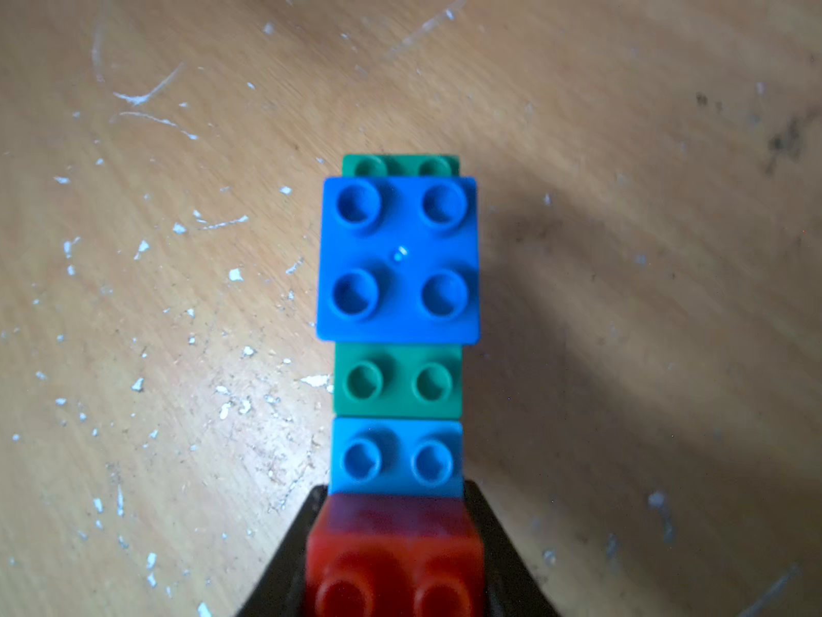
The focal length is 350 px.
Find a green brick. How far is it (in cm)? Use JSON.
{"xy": [391, 380], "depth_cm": 7.9}
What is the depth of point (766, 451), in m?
0.13
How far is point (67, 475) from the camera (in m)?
0.19
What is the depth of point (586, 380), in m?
0.14
